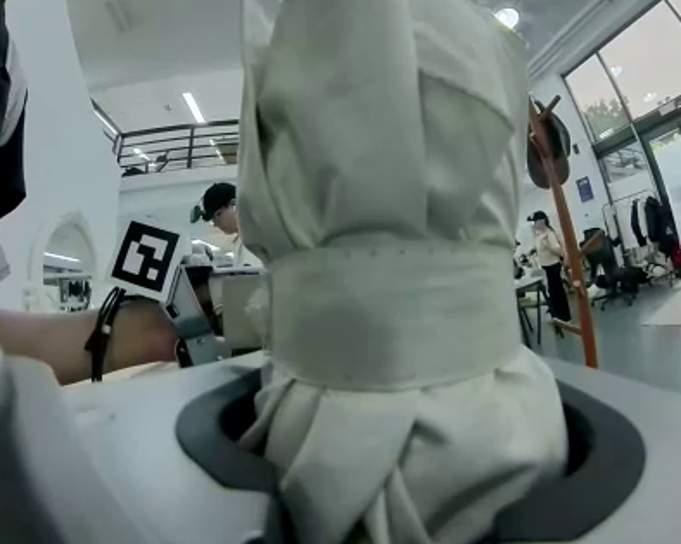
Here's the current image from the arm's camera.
Query: Give the pixel coordinates of a strapped cloth.
Result: x=388, y=311
Query: distance from camera to the pole located at x=569, y=240?
Result: Estimated at 50.9 centimetres.
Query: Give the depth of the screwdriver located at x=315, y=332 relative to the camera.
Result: This photo doesn't show any screwdriver.
